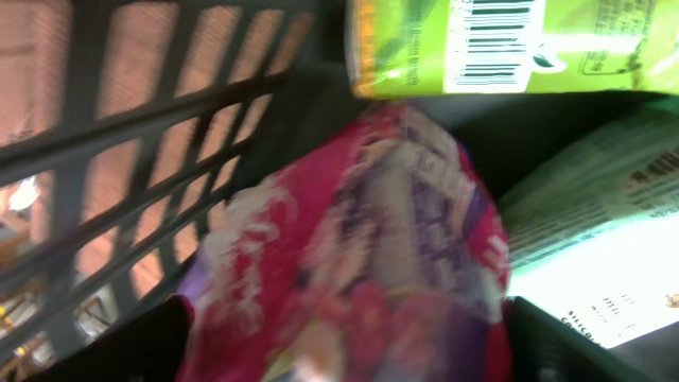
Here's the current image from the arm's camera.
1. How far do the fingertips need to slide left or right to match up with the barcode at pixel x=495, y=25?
For the barcode at pixel x=495, y=25: 1.5 inches right.
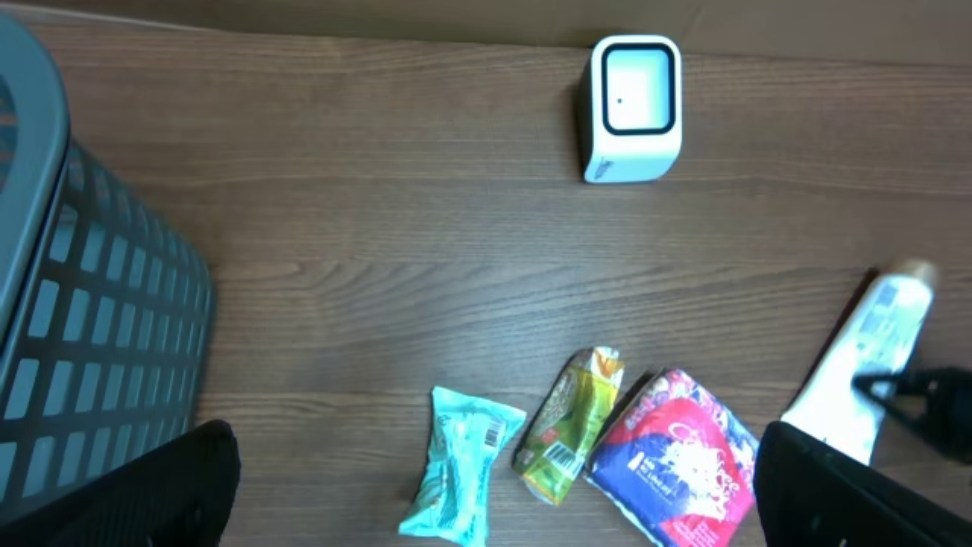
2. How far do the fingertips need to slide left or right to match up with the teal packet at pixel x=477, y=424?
For the teal packet at pixel x=477, y=424: 0.4 inches left.
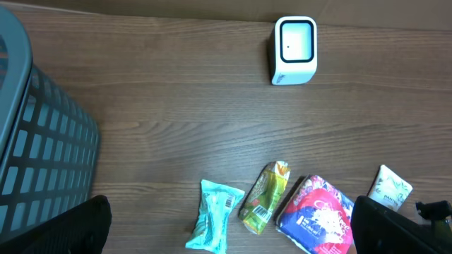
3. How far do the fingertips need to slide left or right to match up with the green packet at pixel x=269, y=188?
For the green packet at pixel x=269, y=188: 3.0 inches right.
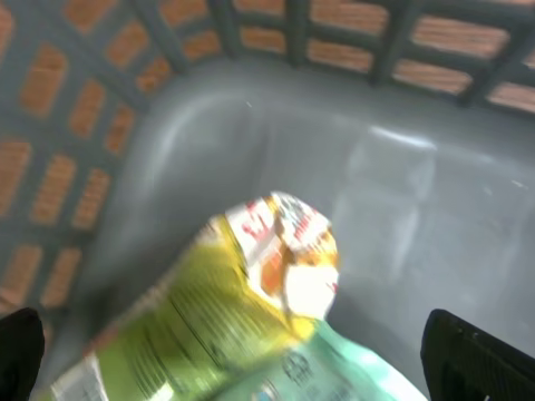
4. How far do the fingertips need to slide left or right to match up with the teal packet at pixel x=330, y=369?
For the teal packet at pixel x=330, y=369: 1.6 inches right.
